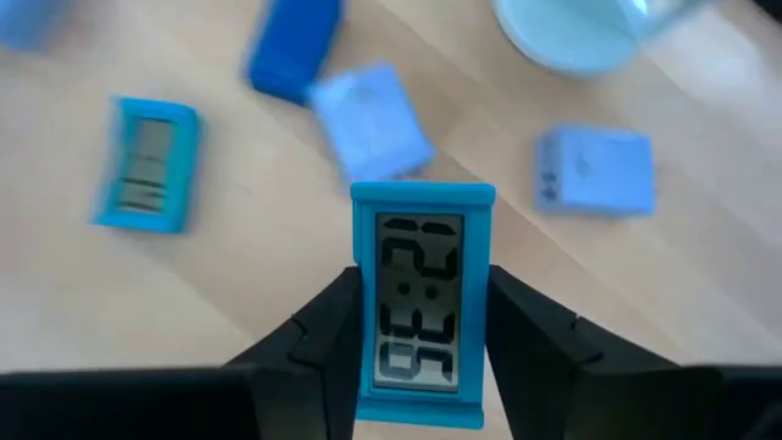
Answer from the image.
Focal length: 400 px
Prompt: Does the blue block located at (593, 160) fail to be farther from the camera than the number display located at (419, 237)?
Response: no

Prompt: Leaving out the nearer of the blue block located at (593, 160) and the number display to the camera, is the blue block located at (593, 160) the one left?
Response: yes

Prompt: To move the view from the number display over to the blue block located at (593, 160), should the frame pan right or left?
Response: right

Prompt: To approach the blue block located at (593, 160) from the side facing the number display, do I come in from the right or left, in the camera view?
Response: left

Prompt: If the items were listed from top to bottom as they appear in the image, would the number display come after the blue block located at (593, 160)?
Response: yes

